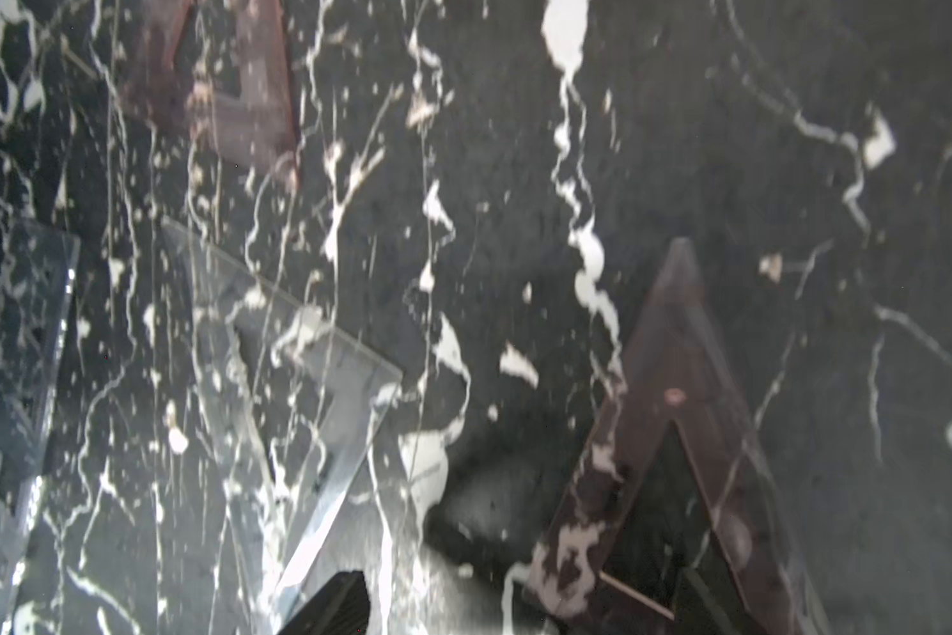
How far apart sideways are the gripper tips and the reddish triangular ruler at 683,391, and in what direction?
right 3.2cm

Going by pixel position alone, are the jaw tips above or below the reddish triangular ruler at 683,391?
below

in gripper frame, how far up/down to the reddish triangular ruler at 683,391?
up 3.5cm

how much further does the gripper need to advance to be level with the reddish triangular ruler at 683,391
2.3cm

